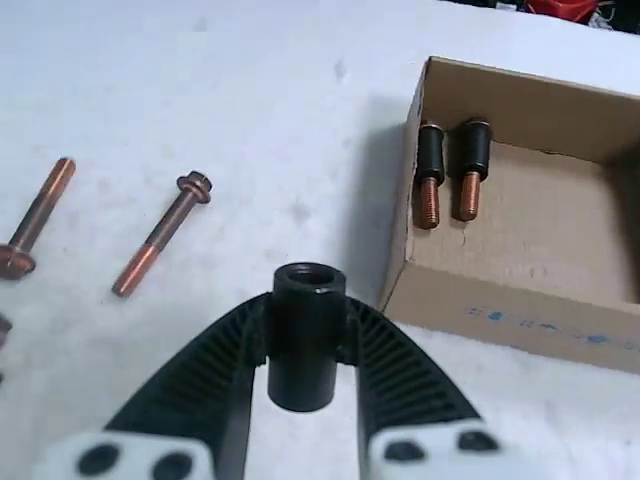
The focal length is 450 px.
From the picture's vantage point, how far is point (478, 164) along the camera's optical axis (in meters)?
0.276

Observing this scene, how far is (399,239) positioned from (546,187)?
0.137 m

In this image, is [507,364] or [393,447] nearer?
[393,447]

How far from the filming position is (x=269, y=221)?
0.838 ft

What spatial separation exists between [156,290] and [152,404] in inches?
5.84

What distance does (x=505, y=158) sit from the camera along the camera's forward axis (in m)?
0.305

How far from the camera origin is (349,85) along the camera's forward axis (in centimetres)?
33.7

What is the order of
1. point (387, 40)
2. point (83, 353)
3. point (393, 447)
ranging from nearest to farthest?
1. point (393, 447)
2. point (83, 353)
3. point (387, 40)

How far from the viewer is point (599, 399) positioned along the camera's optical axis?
21.5 centimetres

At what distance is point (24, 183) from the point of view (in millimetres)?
253

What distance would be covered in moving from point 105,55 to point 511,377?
0.339m

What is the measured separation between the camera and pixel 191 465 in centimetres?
7.2

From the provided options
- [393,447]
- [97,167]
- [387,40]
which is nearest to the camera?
[393,447]

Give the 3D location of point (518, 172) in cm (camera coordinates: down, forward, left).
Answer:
(-4.5, 30.0, -12.6)

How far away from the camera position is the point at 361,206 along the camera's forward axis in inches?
10.59

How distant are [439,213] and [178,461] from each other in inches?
8.85

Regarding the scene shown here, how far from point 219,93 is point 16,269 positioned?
6.77 inches

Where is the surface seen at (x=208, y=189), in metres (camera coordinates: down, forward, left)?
(-0.028, 0.252, 0.067)

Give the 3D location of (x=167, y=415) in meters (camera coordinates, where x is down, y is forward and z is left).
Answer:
(0.032, 0.083, 0.029)

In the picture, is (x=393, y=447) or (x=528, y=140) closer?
(x=393, y=447)

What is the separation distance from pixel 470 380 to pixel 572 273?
98mm

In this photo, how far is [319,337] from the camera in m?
0.116
